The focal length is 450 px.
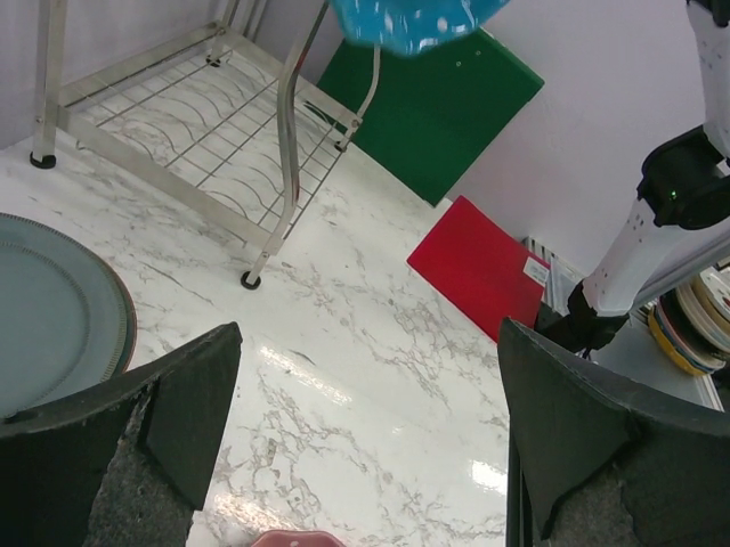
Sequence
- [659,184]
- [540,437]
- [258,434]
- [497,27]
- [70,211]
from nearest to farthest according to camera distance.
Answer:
[540,437] → [258,434] → [70,211] → [659,184] → [497,27]

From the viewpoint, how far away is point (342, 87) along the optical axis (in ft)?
2.65

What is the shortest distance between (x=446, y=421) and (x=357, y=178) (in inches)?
17.24

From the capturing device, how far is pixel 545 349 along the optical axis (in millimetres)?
111

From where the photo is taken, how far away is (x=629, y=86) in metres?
0.79

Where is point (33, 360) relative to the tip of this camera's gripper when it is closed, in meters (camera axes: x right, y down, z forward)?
(-0.271, 0.051, 0.208)

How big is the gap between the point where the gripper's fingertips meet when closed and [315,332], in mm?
411

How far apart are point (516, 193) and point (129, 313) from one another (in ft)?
2.60

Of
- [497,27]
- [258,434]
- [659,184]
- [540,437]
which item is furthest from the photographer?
[497,27]

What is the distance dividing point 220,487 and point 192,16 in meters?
0.66

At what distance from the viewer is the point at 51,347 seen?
368mm

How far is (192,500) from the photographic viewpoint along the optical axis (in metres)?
0.11

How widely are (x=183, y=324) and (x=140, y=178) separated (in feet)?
0.57

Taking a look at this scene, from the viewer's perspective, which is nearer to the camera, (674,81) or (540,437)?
(540,437)

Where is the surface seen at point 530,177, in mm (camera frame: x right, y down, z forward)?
(332, -204, 929)

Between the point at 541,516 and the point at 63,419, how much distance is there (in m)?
0.11

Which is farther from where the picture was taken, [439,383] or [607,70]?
[607,70]

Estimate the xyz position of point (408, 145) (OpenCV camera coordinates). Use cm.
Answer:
(6.9, -24.0, 82.8)

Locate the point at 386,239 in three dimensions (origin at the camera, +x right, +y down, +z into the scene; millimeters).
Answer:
(24, -57, 734)

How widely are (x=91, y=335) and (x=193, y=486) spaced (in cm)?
34.1

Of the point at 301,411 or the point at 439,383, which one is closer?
the point at 301,411

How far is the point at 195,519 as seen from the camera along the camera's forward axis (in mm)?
111

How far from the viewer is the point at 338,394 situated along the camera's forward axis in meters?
0.52

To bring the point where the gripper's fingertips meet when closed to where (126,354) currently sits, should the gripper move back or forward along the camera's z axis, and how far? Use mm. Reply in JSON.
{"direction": "forward", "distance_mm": 238}

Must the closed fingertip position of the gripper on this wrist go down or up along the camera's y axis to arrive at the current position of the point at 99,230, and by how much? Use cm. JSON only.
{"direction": "up", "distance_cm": 6.6}

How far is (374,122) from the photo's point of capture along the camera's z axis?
0.82 meters

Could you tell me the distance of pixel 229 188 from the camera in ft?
2.02
